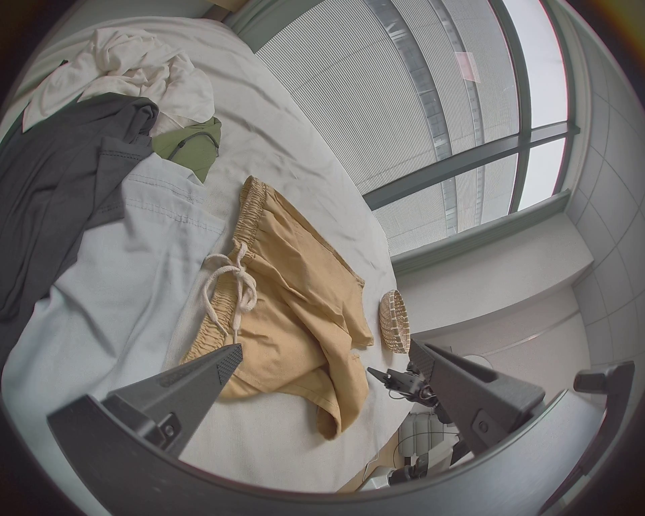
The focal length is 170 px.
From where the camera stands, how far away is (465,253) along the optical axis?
67.74 inches

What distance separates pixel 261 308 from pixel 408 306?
2.08 meters

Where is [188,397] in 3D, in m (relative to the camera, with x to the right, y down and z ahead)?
(-0.048, 0.050, 0.042)

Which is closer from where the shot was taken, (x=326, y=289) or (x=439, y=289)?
(x=326, y=289)

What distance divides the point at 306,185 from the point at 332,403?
51.7 centimetres

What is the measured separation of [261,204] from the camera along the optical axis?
25.2 centimetres

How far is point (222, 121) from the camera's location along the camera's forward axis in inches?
10.15

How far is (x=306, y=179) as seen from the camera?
0.49 meters

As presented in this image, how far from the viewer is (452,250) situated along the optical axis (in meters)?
1.69

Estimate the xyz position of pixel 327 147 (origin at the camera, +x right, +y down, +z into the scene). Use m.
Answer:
(0.030, -0.656, 0.922)

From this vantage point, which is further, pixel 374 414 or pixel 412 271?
pixel 412 271

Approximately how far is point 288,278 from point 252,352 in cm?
11.1

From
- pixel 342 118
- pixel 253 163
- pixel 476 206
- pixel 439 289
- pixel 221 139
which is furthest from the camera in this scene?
pixel 439 289

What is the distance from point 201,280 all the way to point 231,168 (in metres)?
0.20

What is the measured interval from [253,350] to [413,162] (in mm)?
1548

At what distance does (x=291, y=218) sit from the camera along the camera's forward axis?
365 millimetres

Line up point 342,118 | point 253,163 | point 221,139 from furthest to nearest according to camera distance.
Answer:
1. point 342,118
2. point 253,163
3. point 221,139

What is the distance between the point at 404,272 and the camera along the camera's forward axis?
6.674 feet

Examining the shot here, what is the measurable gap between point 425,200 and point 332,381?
1.60 metres

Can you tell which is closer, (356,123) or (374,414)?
(374,414)

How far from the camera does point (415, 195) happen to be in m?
1.33

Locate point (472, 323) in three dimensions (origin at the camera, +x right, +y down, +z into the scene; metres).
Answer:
(1.780, 0.763, 1.595)

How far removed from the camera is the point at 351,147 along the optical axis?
1.10 m
